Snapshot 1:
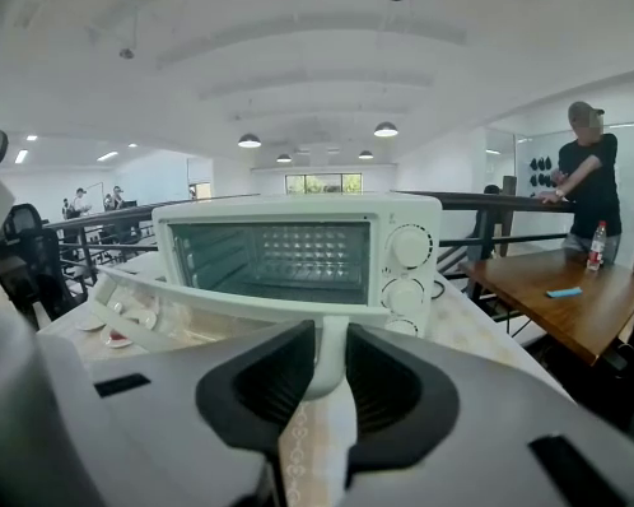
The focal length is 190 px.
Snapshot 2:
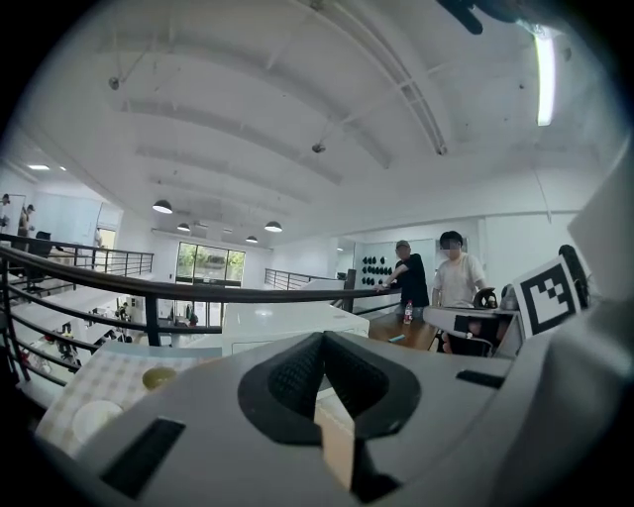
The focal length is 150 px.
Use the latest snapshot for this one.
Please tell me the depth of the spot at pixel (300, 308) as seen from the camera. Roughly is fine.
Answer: 0.6 metres.
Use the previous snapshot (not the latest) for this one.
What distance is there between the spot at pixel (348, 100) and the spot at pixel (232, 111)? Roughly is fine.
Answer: 3.0 metres.
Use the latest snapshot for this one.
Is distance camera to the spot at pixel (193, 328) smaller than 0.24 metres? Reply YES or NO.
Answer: NO.
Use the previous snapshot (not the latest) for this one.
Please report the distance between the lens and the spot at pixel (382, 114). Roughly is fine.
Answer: 4.2 metres.
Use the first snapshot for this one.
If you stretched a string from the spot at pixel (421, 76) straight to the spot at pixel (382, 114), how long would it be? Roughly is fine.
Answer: 1.6 metres.
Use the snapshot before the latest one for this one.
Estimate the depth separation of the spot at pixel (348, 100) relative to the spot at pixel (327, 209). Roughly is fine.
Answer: 3.6 metres.
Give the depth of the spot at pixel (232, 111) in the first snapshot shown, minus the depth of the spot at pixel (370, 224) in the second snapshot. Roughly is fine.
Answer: 1.0 metres.
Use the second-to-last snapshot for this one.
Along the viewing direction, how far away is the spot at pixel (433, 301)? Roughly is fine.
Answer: 0.4 metres.
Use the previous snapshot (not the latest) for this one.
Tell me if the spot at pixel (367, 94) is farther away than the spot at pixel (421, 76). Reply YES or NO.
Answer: YES.
